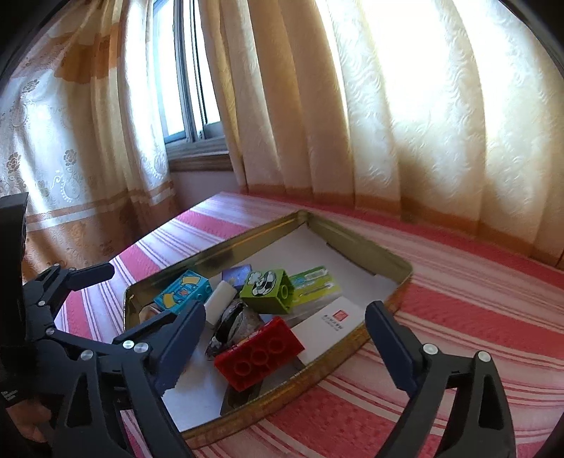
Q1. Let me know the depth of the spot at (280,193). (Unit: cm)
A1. 50.6 centimetres

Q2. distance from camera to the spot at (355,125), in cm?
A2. 30.8 centimetres

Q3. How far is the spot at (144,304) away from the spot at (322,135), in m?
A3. 0.398 metres

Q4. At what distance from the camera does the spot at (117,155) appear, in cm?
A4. 76.0 centimetres

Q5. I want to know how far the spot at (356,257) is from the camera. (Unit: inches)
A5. 10.5 inches

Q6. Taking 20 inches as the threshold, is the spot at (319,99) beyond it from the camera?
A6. No

